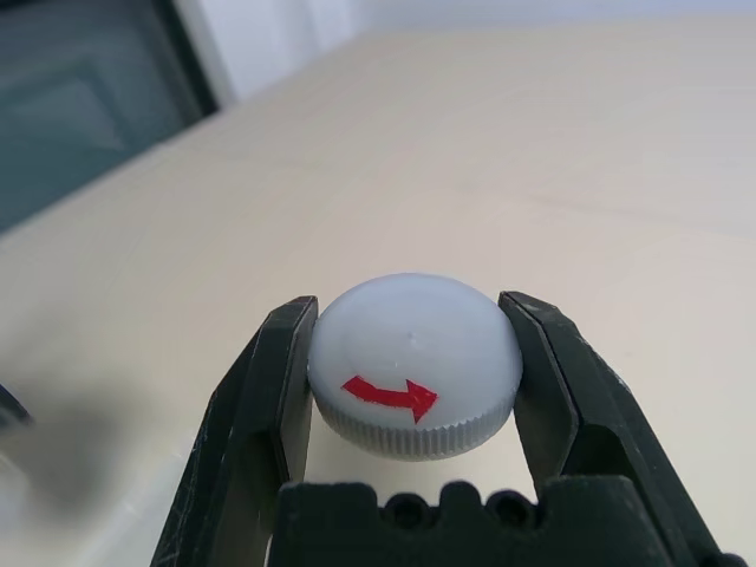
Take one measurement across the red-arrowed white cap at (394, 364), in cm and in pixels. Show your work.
Actual size ≈ 4.6 cm
Endpoints: (310, 354), (518, 380)
Apparent size = sqrt((518 - 310)^2 + (380 - 354)^2) = 210 px
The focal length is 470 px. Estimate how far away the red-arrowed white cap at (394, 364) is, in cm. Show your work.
Distance from the camera = focal length * actual size / apparent size = 470 * 4.6 / 210 = 10.3 cm
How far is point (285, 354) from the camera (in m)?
0.091
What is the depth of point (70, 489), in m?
0.330
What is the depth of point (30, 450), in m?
0.367
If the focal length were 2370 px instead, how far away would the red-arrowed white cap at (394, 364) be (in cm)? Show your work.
Distance from the camera = focal length * actual size / apparent size = 2370 * 4.6 / 210 = 51.9 cm
